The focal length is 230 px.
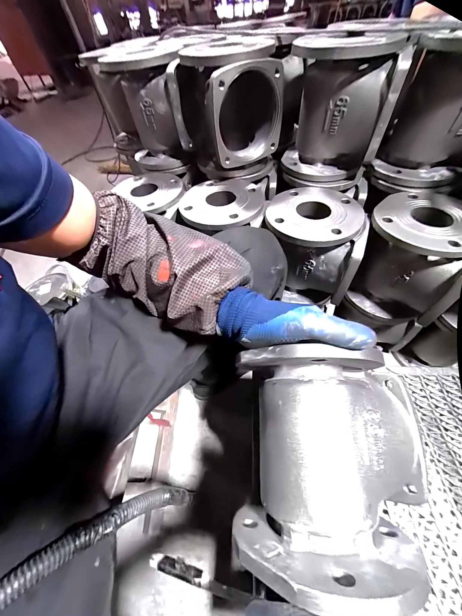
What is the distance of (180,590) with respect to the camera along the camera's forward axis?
431mm

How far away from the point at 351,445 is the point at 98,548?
288 mm

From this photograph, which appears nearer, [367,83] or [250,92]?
[367,83]

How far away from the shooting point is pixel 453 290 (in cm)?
37.3

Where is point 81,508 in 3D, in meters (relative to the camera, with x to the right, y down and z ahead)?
(-0.161, 0.215, 0.246)

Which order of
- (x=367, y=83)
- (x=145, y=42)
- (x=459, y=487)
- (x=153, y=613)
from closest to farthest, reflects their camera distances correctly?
1. (x=459, y=487)
2. (x=367, y=83)
3. (x=153, y=613)
4. (x=145, y=42)

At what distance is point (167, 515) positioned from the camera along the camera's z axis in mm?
495

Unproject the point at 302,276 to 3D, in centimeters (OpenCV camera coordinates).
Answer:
(15.0, -6.6, 48.3)

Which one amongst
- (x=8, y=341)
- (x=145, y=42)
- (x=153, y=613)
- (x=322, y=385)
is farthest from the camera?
(x=145, y=42)

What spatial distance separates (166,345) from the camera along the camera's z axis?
0.967 ft

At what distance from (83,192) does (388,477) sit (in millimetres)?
438

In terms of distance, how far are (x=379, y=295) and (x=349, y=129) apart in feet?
1.094

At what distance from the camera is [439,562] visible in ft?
0.969

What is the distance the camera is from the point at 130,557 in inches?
18.03

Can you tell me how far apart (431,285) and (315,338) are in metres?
0.331

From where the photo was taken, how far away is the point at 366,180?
0.512 m

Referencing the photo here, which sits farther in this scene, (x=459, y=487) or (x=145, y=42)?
(x=145, y=42)

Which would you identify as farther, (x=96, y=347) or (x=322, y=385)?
(x=96, y=347)

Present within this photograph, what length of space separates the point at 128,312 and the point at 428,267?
48.8 cm

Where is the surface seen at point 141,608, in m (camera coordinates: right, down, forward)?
(-0.168, 0.563, 0.430)

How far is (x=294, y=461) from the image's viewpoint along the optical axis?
0.226 meters

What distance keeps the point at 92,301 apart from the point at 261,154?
1.490ft

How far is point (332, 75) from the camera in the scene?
1.266ft
